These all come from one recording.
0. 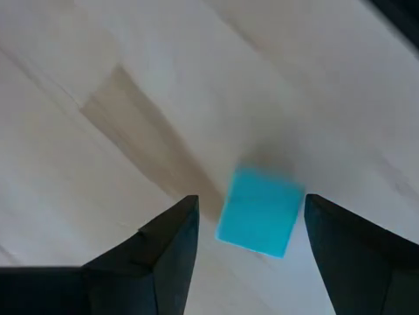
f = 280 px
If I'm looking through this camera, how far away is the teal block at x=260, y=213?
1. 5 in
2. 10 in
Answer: 1.
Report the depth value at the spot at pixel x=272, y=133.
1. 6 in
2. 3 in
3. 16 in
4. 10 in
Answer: 1.
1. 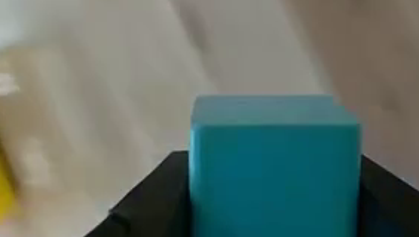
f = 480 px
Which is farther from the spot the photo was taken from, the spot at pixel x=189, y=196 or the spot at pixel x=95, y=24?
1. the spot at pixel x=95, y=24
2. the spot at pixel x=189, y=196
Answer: 1.
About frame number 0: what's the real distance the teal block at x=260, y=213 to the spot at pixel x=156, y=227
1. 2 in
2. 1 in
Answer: 1.
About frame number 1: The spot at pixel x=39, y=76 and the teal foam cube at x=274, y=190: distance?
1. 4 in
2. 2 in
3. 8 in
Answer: 3.
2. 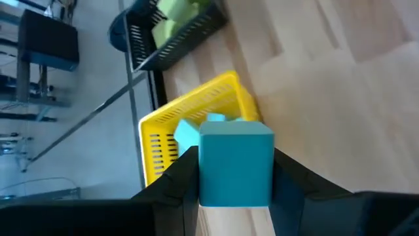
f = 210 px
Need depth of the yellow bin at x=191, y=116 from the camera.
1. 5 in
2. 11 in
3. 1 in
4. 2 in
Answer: 2.
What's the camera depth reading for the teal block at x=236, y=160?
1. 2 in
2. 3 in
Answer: 2.
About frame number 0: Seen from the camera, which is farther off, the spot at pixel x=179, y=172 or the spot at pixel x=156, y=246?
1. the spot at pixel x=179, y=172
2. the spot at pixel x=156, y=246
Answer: 1.
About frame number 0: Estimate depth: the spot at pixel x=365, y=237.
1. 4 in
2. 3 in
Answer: 2.
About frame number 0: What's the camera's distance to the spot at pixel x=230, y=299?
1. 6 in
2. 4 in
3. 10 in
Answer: 1.
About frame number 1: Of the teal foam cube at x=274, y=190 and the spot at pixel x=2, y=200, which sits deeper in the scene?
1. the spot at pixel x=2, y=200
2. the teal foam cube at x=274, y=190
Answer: 1.
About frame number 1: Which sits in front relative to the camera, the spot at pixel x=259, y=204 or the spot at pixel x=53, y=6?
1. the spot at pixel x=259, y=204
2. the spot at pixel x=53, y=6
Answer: 1.
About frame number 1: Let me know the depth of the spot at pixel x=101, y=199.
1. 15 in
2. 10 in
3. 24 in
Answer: 2.
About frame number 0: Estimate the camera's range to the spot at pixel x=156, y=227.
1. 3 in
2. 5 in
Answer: 1.
